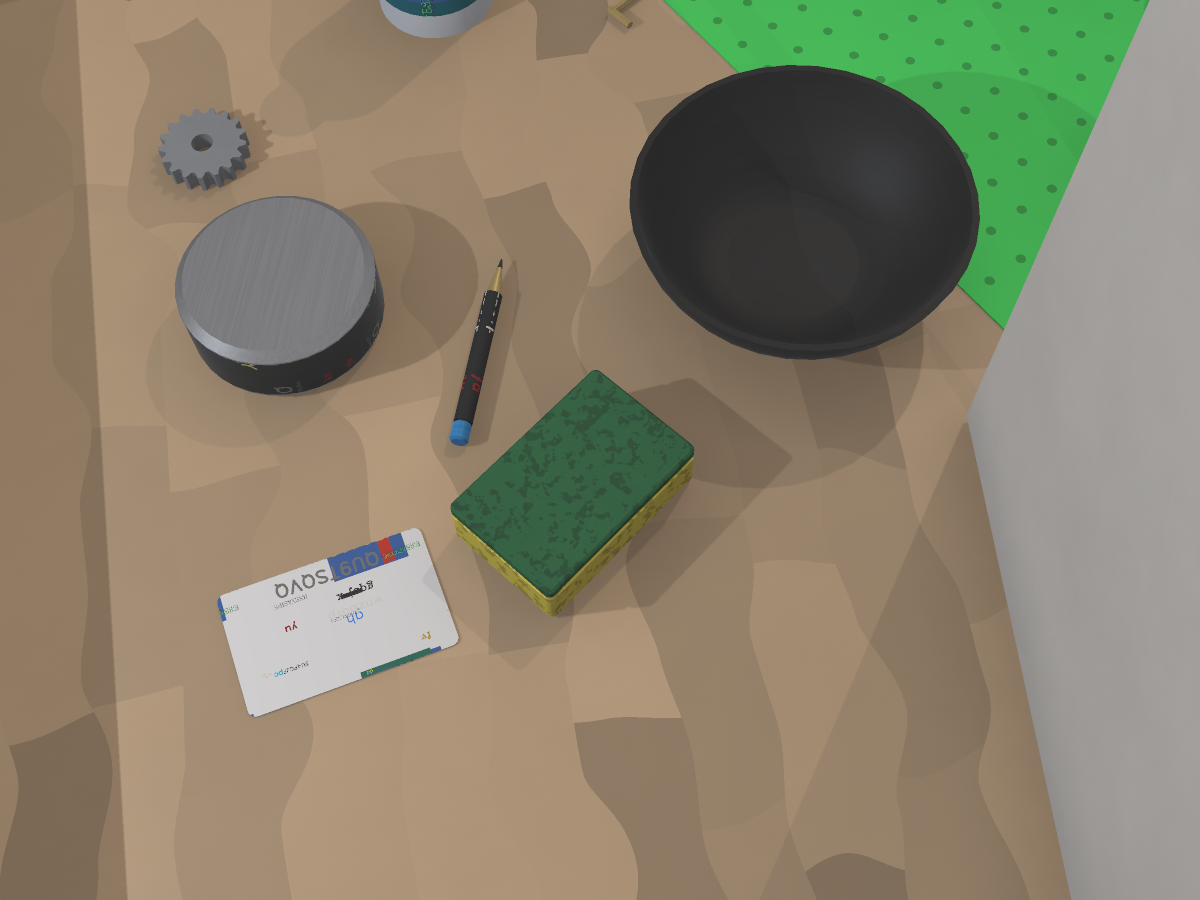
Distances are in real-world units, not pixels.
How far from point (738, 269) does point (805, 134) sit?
71 mm

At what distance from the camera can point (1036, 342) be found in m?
0.53

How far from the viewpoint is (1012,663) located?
578 millimetres

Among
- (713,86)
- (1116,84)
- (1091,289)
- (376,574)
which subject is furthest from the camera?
(713,86)

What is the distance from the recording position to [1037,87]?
0.70m

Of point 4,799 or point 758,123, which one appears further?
point 758,123

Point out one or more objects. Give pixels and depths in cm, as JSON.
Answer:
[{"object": "card", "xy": [336, 622], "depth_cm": 58.9}, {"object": "can", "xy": [280, 295], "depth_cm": 61.8}]

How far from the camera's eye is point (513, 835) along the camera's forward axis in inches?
21.69

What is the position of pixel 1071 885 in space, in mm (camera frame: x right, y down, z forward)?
(170, 157, 533)

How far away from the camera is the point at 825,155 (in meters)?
0.67

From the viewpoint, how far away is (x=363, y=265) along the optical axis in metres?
0.62

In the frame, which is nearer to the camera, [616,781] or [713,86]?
[616,781]

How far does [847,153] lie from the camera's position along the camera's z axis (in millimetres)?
667

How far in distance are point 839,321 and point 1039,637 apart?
6.62 inches

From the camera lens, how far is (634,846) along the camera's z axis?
54.8cm

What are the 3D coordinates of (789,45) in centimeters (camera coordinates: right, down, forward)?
(9.2, -19.7, 71.9)

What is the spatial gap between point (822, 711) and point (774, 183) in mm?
246

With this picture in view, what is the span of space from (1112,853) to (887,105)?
0.33 metres
